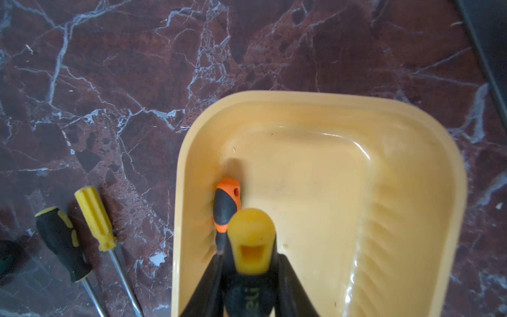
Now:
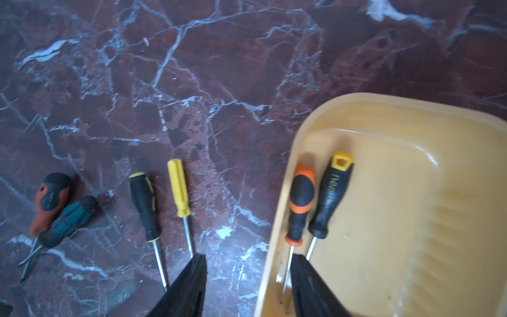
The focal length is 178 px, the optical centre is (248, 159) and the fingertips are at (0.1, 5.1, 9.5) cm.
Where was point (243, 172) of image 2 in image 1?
[167, 190]
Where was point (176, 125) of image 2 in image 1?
[84, 146]
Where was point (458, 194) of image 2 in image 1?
[389, 189]
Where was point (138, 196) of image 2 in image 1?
[48, 236]
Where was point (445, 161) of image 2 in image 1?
[375, 151]
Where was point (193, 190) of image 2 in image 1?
[117, 218]
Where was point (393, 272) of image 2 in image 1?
[336, 277]
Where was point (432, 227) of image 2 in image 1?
[370, 226]
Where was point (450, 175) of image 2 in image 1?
[382, 167]
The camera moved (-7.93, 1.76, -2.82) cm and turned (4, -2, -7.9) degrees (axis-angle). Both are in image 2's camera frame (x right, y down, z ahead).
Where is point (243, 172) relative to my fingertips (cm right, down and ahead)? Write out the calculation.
Match in image 1: (167, 190)
Lens distortion: small
With the camera's turn undone = (167, 190) rotated by (-4, 2, 7.9) degrees = (169, 191)
Shift in x = 169 - 243 = -74 px
Pixels from centre = 169 - 248 = -79 px
Depth = (focal length * move right - pixels from centre * move ahead) / shift = (178 * (-7.93) - (-79) * (-2.82)) / (-74) = (-1411.54 - 222.78) / (-74) = -1634.32 / (-74) = 22.1 cm
Right of the camera = (x - centre x) * depth / focal length = (243 - 248) * 22.1 / 178 = -0.6 cm
Down from the camera = (y - centre y) * depth / focal length = (172 - 159) * 22.1 / 178 = 1.6 cm
From the fingertips = (right, down, depth) - fingertips = (-0.6, 1.6, 22.1) - (0.1, 5.1, 9.5) = (-0.7, -3.5, 12.6) cm
Is that point where the fingertips would close? no
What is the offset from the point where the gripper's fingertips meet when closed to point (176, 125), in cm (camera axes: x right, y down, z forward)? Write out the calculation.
Match in image 1: (84, 146)
Lens distortion: small
With the camera's turn undone = (84, 146) rotated by (-4, 2, 7.9) degrees = (99, 137)
Shift in x = 99 - 176 = -77 px
Pixels from centre = 99 - 248 = -149 px
Depth = (focal length * move right - pixels from centre * move ahead) / shift = (178 * (-7.93) - (-149) * (-2.82)) / (-77) = (-1411.54 - 420.18) / (-77) = -1831.72 / (-77) = 23.8 cm
Right of the camera ≈ -9.6 cm
Down from the camera ≈ -4.2 cm
From the fingertips = (right, down, depth) - fingertips = (-9.6, -4.2, 23.8) - (0.1, 5.1, 9.5) = (-9.7, -9.3, 14.3) cm
Is that point where the fingertips would close? no
